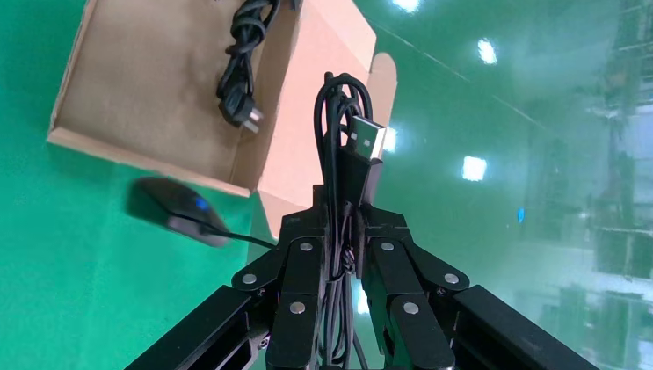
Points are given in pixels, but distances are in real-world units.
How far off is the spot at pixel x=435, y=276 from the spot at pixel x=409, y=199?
20.7 inches.
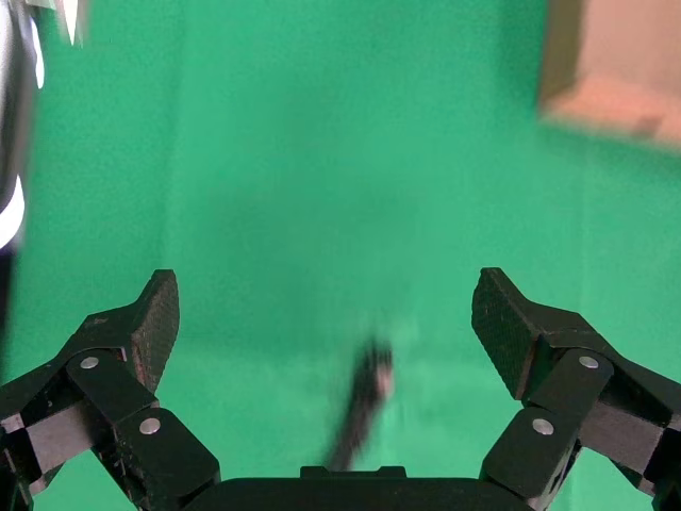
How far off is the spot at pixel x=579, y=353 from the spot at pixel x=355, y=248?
9.8 inches.
